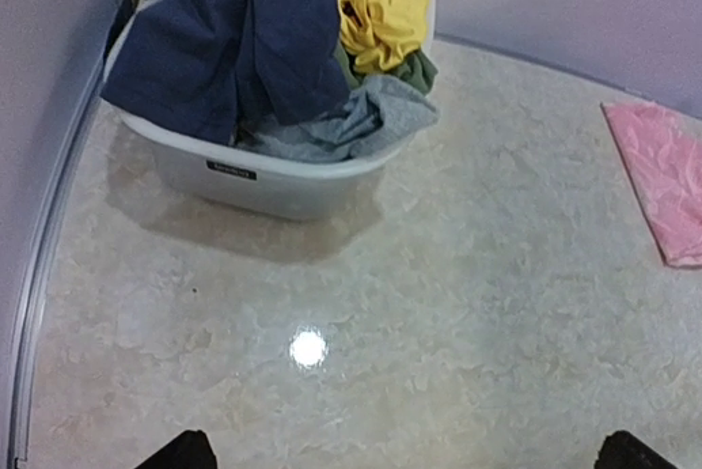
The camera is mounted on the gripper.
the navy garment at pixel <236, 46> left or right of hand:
Left.
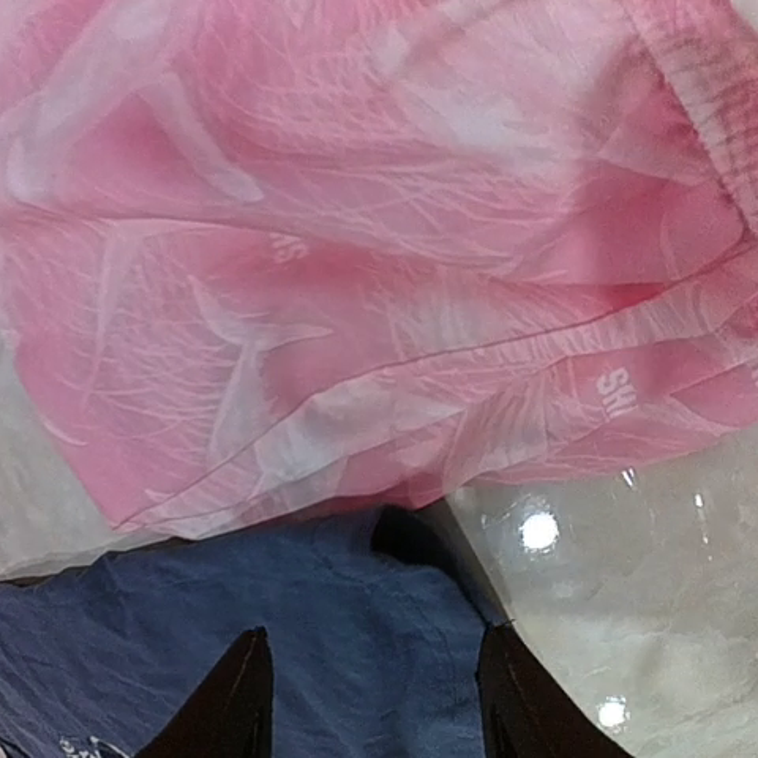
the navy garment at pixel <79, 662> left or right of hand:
Left.
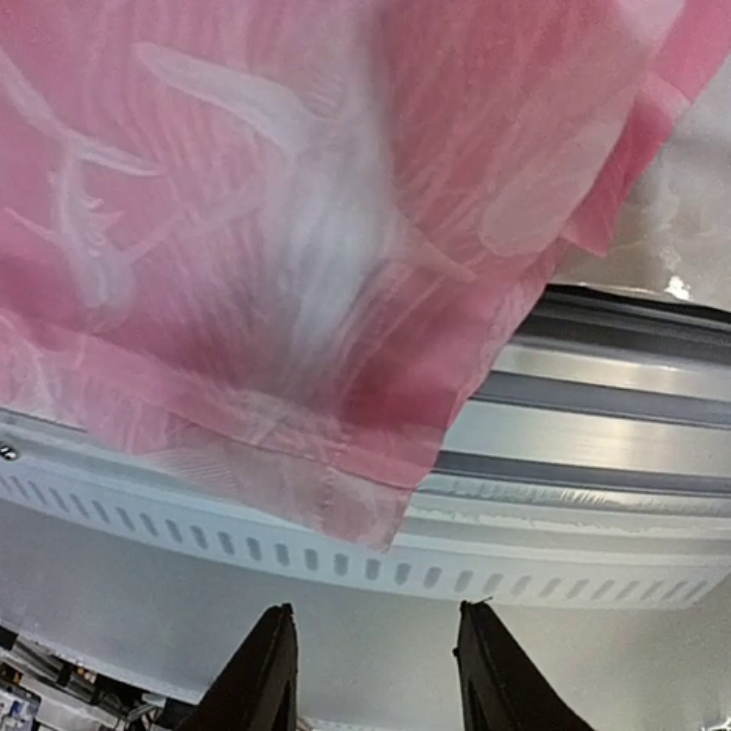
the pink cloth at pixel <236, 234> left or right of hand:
Left.
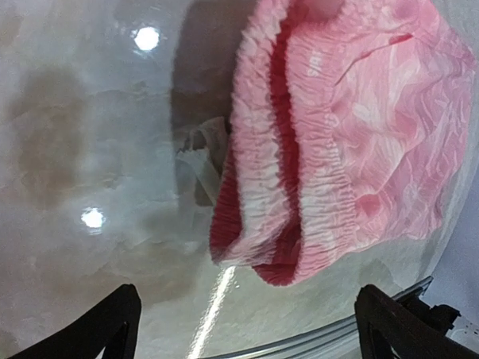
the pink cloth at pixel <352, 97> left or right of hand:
Right.
